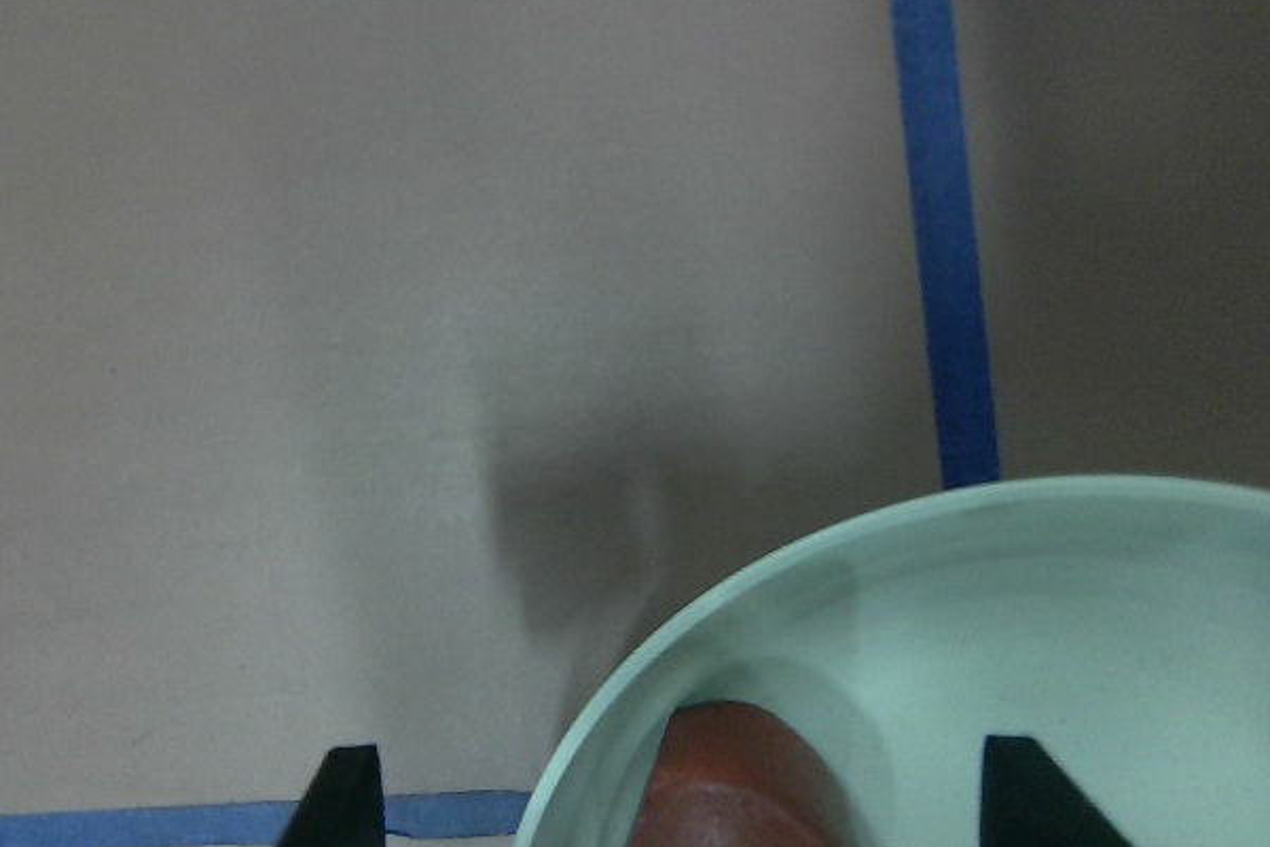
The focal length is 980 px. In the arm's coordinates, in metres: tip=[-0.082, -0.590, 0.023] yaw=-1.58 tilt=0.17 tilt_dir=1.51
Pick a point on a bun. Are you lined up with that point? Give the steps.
Bun: at (731, 824)
Going straight down, the gripper lands at: (674, 768)
Error right in the image ≈ 0.009 m
Error up in the image ≈ -0.004 m
Image right, in the arm's axes = (cos(yaw), sin(yaw)) = (cos(-1.58), sin(-1.58)) = (-0.009, -1.000)
Image up, in the arm's axes = (-sin(yaw), cos(yaw)) = (1.000, -0.009)
Move = error right × image right + error up × image up = 0.009 × (-0.009, -1.000) + (-0.004) × (1.000, -0.009) = (-0.004, -0.009) m
Target = tip + move = (-0.082, -0.590) + (-0.004, -0.009) = (-0.086, -0.599) m
Length of the move = √((-0.004)² + (-0.009)²) = 0.010 m
Lined up (within 0.02 m)? 0.010 < 0.02, so yes
